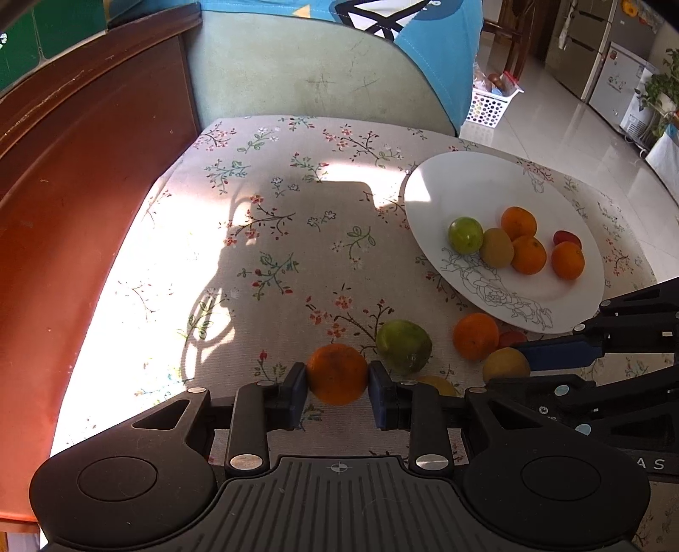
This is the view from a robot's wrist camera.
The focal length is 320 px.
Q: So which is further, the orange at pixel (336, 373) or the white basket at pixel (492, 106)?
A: The white basket
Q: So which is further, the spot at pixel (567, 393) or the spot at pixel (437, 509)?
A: The spot at pixel (567, 393)
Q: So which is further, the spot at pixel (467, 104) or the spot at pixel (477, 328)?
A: The spot at pixel (467, 104)
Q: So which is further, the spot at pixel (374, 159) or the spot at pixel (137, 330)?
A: The spot at pixel (374, 159)
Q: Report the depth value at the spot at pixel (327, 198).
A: 257 mm
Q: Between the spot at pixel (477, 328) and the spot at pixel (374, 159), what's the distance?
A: 194 mm
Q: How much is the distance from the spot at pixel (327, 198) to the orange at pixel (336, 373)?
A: 164 mm
